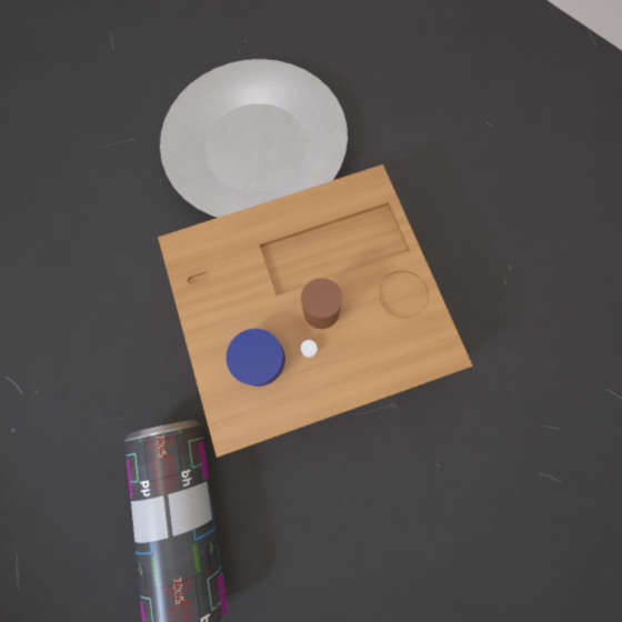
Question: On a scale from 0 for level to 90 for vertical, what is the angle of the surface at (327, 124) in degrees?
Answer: 23 degrees

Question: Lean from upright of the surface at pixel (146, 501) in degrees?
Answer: 74 degrees

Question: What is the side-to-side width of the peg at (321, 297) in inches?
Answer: 1 inch

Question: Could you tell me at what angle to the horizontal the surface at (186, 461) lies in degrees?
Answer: 49 degrees

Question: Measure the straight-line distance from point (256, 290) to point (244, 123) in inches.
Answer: 8 inches

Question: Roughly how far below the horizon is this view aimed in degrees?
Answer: 76 degrees

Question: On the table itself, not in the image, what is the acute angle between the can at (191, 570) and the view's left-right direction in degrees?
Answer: 78 degrees

